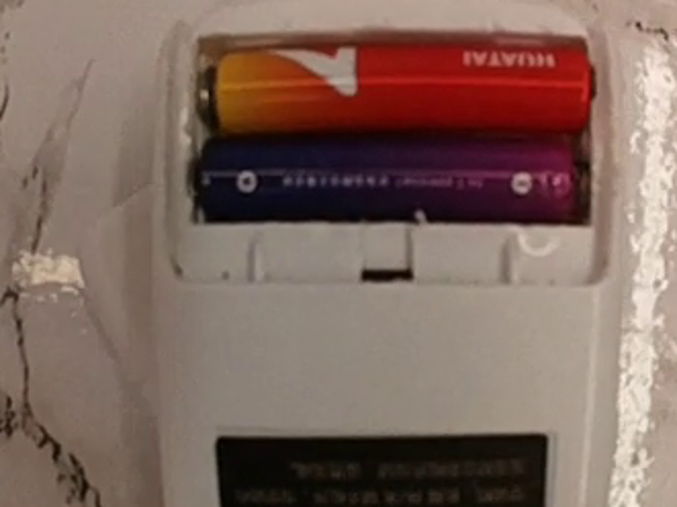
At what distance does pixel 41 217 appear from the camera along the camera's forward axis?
0.104 metres

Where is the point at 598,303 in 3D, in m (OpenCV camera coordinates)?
(0.029, 0.005, 0.073)

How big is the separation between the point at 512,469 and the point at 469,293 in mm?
20

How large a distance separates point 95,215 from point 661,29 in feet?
0.317

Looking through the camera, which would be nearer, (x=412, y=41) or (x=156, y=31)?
(x=412, y=41)

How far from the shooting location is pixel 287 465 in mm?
73

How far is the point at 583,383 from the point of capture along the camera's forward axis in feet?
0.238

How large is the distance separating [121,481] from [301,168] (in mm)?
57

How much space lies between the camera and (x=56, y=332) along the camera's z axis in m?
0.102

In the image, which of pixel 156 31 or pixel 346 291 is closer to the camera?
pixel 346 291

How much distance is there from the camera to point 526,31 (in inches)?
3.12

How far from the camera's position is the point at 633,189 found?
101 millimetres

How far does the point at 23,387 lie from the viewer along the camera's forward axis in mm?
101

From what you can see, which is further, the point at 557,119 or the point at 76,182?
the point at 76,182

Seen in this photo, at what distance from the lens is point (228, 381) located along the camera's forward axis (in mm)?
74

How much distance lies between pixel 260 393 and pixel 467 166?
0.034m

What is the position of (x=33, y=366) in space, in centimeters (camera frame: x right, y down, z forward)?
(-4.9, 1.7, 10.2)

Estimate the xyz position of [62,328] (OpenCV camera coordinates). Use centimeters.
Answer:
(-4.3, 1.1, 10.2)

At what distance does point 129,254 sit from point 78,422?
0.027m

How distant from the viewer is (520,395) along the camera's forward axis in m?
0.072
